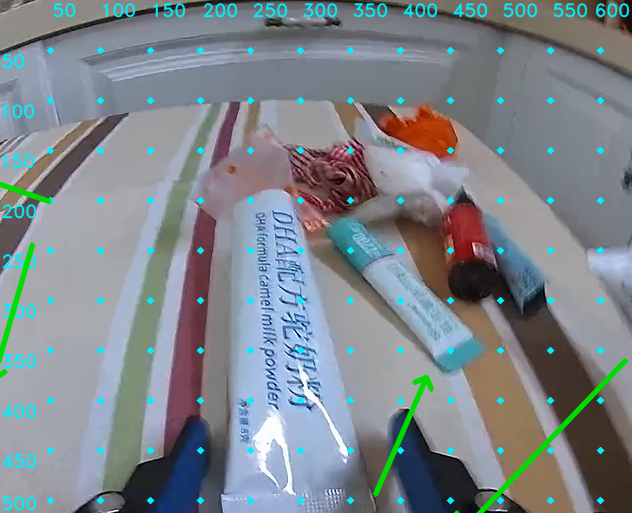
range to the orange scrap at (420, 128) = 27.4 centimetres.
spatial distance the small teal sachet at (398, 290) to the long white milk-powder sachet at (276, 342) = 6.3 centimetres.
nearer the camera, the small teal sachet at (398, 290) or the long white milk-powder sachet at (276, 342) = The long white milk-powder sachet.
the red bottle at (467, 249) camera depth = 16.8 centimetres.
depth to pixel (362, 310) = 16.4 centimetres.
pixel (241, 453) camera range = 9.9 centimetres.
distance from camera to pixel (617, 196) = 51.6 centimetres.
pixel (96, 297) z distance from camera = 16.4 centimetres.
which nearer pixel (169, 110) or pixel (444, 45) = Pixel (169, 110).
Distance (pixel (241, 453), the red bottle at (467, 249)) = 12.5 centimetres.
